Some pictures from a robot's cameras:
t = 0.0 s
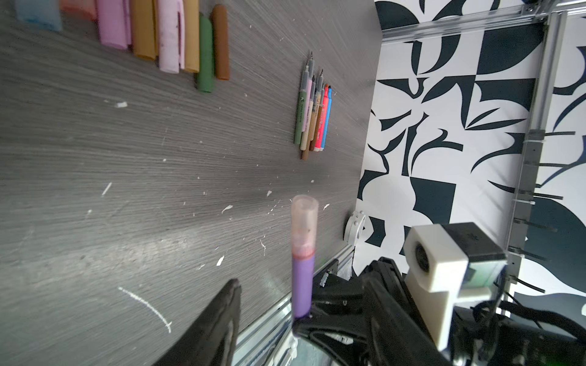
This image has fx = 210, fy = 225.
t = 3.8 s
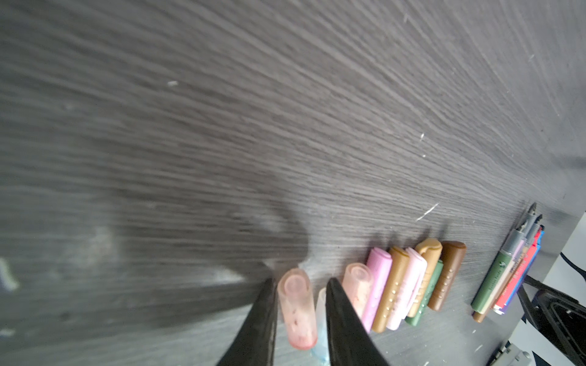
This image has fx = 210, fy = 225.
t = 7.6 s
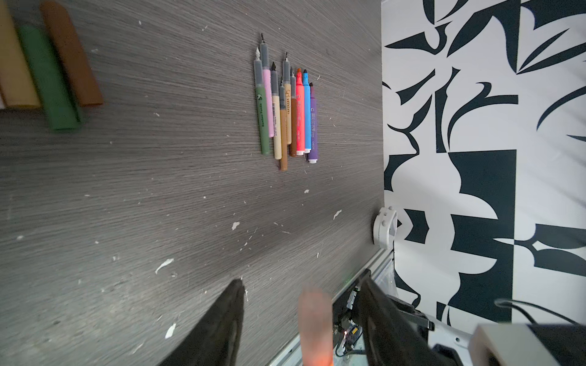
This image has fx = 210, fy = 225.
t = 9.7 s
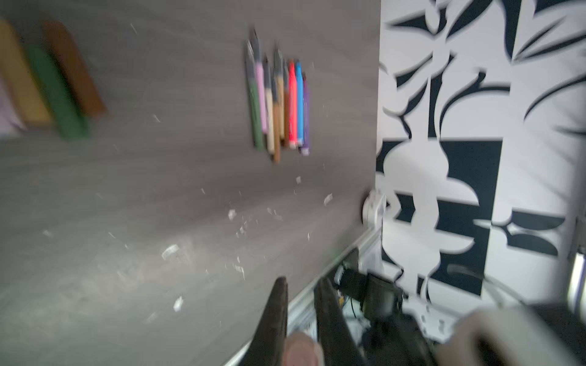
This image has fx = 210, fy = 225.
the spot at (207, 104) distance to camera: 23.5 cm
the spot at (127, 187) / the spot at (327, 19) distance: 41.4 cm
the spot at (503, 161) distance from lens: 51.6 cm
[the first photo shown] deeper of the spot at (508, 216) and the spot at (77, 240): the spot at (508, 216)
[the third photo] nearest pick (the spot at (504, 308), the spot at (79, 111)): the spot at (79, 111)
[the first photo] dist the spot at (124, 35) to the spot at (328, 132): 37.1 cm
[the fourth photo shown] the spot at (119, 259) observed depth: 18.7 cm
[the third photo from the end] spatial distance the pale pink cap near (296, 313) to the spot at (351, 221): 4.9 cm
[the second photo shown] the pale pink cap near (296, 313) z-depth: 9.3 cm
